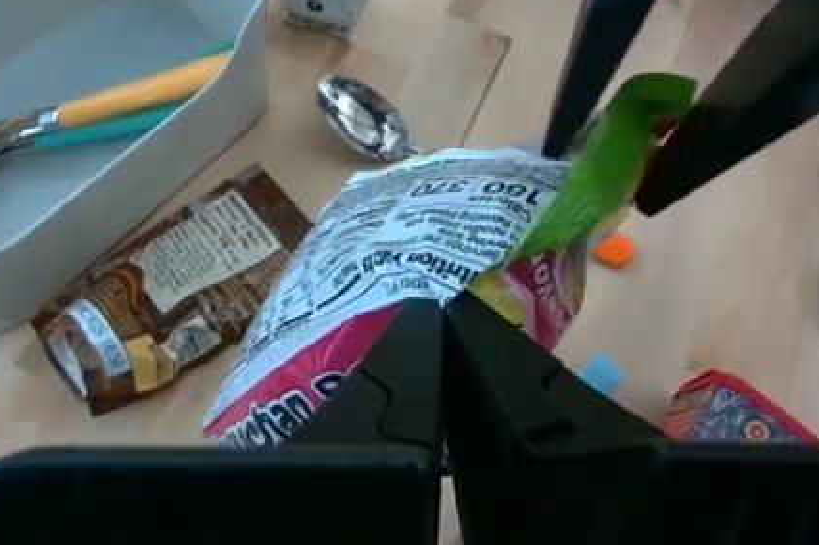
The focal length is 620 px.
Query: what length is the food packet near x=162, y=304
Give it in mm.
Result: 121 millimeters
